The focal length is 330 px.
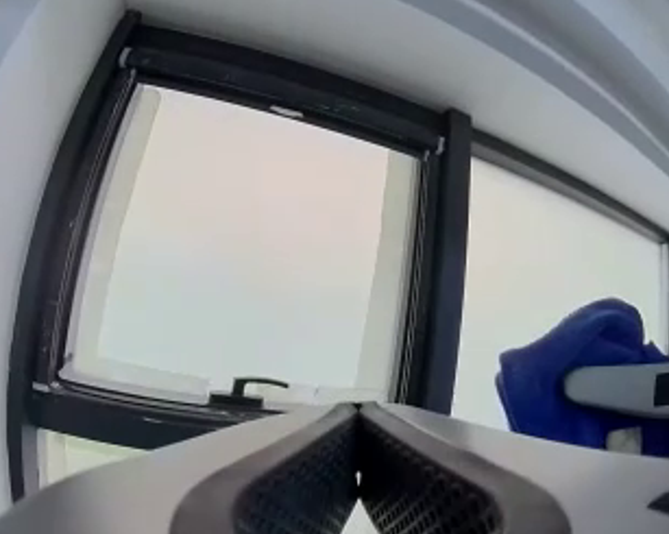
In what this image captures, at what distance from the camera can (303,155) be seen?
0.836m

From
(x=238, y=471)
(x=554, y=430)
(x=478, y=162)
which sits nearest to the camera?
(x=238, y=471)

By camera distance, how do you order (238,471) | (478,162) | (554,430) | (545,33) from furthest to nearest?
(478,162)
(545,33)
(554,430)
(238,471)

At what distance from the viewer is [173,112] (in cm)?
73.8

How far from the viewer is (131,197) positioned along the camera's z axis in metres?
0.702

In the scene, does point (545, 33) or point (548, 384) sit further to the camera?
point (545, 33)

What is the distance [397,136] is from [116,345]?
851mm

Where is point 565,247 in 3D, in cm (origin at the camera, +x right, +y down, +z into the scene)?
(87.8, -6.3, 108.4)

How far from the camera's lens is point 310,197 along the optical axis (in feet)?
2.734

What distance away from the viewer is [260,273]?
30.82 inches

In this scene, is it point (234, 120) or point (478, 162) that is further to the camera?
point (478, 162)

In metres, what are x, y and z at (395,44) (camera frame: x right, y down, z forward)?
(0.136, -0.511, 0.650)

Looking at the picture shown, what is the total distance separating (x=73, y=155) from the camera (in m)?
0.565

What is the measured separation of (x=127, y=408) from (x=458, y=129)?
1.073 metres

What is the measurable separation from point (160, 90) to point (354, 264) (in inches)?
26.92

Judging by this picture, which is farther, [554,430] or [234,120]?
[234,120]

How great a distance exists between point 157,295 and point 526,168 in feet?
3.821

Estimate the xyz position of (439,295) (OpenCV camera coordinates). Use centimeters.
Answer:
(25.9, 7.3, 79.1)

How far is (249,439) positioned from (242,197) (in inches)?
29.86

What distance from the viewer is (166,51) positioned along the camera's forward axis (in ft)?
2.170

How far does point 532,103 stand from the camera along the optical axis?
73.4cm

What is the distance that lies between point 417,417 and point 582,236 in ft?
4.728

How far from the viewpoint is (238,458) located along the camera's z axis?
7.4 cm
